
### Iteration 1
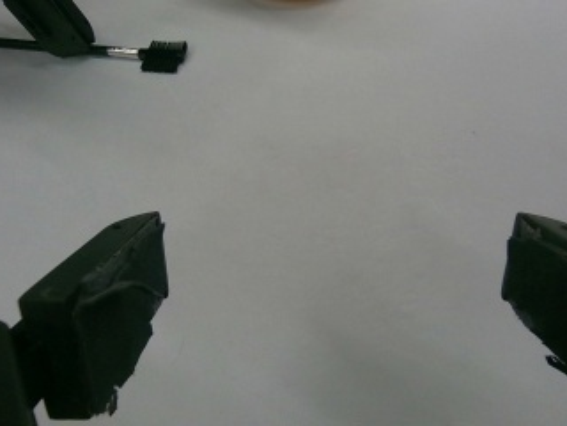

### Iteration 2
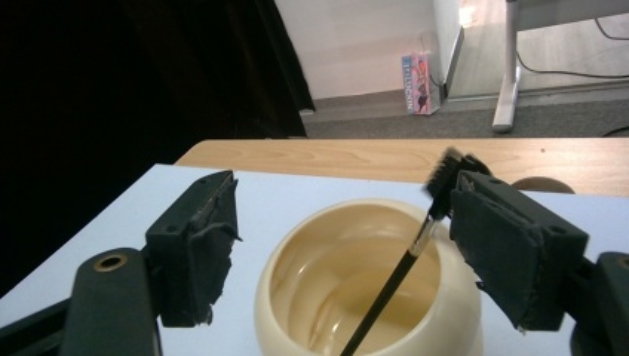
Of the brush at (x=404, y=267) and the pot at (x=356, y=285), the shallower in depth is the brush.
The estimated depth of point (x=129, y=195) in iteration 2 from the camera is 0.50 m.
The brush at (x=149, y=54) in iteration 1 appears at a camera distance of 0.24 m.
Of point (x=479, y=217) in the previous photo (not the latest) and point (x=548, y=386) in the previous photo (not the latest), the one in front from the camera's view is point (x=548, y=386) in the previous photo (not the latest).
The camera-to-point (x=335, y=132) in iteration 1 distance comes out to 0.21 m.
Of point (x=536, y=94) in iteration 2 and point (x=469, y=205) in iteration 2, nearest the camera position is point (x=469, y=205) in iteration 2.
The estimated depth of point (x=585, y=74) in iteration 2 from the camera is 1.38 m.
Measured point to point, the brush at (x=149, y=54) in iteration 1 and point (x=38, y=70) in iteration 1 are 0.07 m apart.
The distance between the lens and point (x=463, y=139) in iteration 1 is 0.20 m.
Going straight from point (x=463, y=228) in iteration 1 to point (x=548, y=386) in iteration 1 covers 0.07 m.
